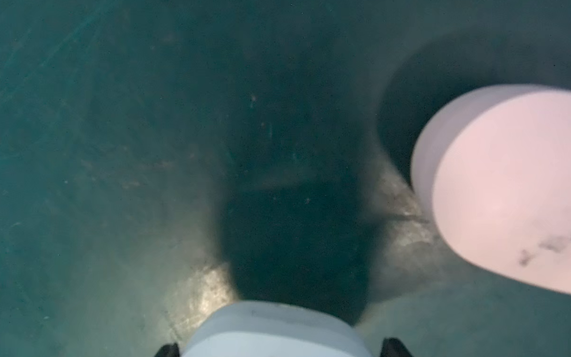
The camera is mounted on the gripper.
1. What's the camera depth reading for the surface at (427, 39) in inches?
3.3
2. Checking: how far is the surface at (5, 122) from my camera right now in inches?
4.0
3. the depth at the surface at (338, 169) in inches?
3.9
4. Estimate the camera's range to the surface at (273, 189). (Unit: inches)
4.0
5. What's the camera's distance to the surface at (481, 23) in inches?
3.2
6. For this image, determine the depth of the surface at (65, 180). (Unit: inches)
4.2
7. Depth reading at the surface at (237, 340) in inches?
3.2
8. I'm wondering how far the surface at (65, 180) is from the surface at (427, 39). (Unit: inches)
4.7
